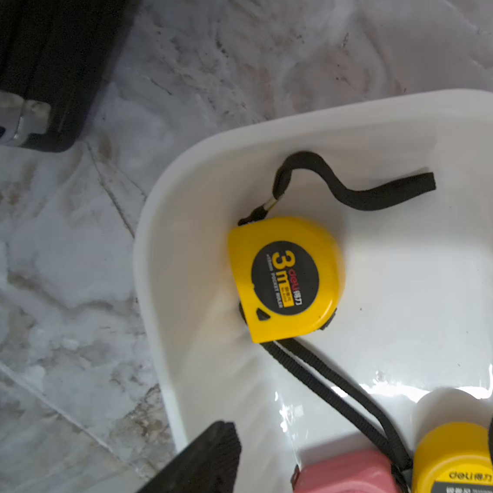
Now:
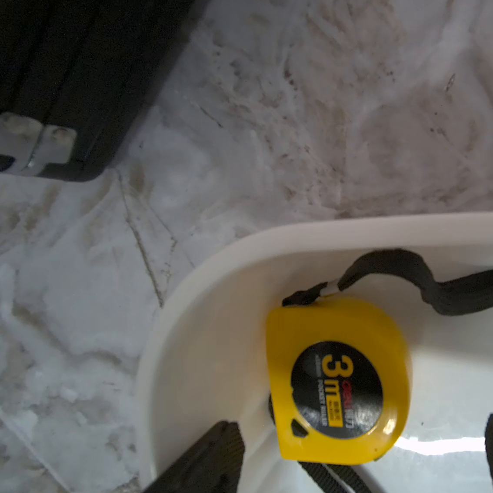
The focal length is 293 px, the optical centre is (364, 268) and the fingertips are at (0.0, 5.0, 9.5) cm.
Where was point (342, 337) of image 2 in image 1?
[284, 237]
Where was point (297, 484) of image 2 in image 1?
[272, 376]
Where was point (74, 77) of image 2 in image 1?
[45, 58]
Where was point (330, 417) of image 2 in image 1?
[284, 300]
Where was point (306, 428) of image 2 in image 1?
[268, 312]
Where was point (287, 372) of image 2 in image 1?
[247, 273]
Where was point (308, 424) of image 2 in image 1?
[269, 309]
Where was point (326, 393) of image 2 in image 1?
[278, 282]
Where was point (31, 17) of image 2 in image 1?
[9, 12]
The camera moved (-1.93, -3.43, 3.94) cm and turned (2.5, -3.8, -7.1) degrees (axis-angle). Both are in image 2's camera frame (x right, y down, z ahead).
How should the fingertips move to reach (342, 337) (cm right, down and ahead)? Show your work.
In image 1: (284, 237)
Lens distortion: small, but non-square pixels can throw off triangulation
Estimated depth ≈ 10.1 cm
Right of the camera ≈ -0.8 cm
Down from the camera ≈ 2.2 cm
Offset = (right, down, depth) - fingertips = (-0.8, 2.2, 10.1) - (0.0, 5.0, 9.5) = (-0.8, -2.8, 0.6) cm
Between the fingers? no
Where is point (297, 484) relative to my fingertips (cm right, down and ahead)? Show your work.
In image 1: (272, 376)
Lens distortion: small
Without the rotation = (272, 376) rotated by (-2.5, 3.8, 7.1) degrees = (278, 377)
Shift in y = 377 - 484 = -107 px
Pixels from centre = 377 - 268 = 109 px
Depth = (focal length × move down - pixels from centre × move ahead) / shift = (293 × (-3.43) - 109 × 3.94) / (-107) = (-1004.99 - 429.46) / (-107) = -1434.45 / (-107) = 13.4 cm
Right of the camera ≈ -3.1 cm
Down from the camera ≈ 9.2 cm
Offset = (right, down, depth) - fingertips = (-3.1, 9.2, 13.4) - (0.0, 5.0, 9.5) = (-3.1, 4.2, 3.9) cm
Between the fingers? no
